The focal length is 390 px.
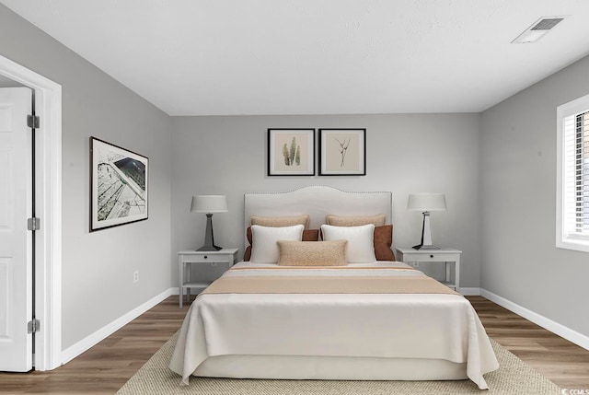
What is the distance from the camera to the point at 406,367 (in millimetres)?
2732

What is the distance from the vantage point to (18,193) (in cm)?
283

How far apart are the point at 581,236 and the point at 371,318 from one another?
2143mm

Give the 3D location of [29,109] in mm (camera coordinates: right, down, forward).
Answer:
(-1913, -639, 2834)

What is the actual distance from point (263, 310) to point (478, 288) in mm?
3636

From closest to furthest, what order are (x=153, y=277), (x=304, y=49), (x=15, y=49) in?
(x=15, y=49) → (x=304, y=49) → (x=153, y=277)

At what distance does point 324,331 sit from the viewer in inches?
107

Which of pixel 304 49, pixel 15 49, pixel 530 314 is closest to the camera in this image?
pixel 15 49

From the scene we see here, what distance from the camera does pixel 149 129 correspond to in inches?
185

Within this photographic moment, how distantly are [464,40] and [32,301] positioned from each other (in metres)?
3.72

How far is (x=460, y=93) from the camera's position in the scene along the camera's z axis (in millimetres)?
4312

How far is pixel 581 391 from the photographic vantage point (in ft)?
8.30

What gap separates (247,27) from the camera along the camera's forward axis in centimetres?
267

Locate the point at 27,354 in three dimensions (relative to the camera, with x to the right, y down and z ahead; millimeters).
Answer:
(-1938, 1134, 2842)

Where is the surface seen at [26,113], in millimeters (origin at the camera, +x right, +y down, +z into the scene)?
(-1933, -603, 2824)

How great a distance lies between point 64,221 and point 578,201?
435 centimetres

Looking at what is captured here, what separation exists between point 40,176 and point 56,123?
1.34ft

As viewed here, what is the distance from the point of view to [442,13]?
249cm

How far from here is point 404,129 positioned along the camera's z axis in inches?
207

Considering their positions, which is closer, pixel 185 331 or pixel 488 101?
pixel 185 331

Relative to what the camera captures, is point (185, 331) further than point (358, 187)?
No

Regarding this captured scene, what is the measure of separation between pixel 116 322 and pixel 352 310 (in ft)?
8.08

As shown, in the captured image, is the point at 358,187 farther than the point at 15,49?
Yes
